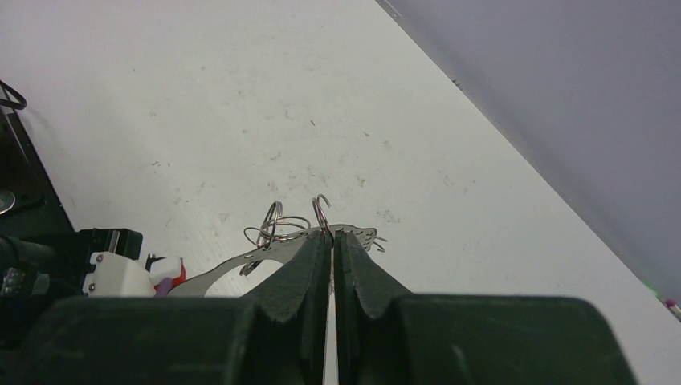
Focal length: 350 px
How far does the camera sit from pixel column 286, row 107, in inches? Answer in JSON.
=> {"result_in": 22.1}
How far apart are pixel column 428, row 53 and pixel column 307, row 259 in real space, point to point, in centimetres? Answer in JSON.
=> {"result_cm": 77.2}
